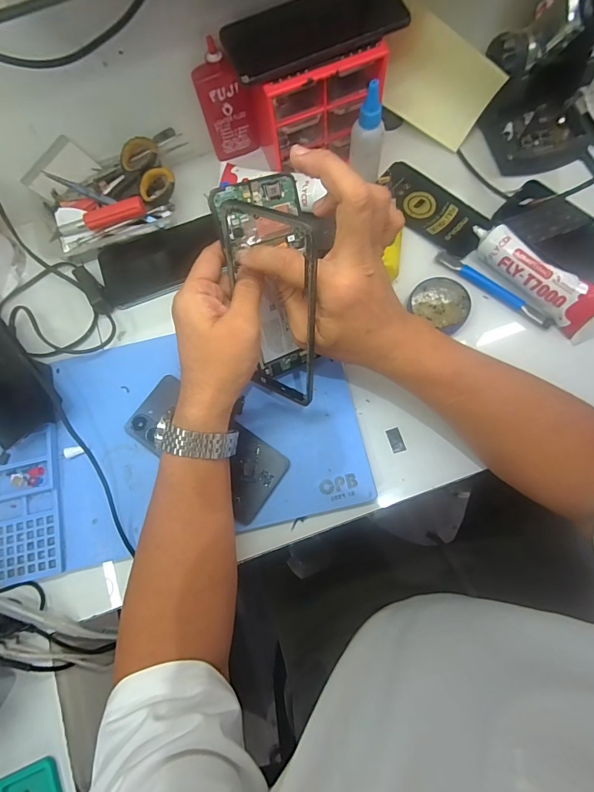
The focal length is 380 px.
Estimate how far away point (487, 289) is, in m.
0.399
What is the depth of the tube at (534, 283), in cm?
38.5
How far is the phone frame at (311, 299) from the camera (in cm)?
30.0
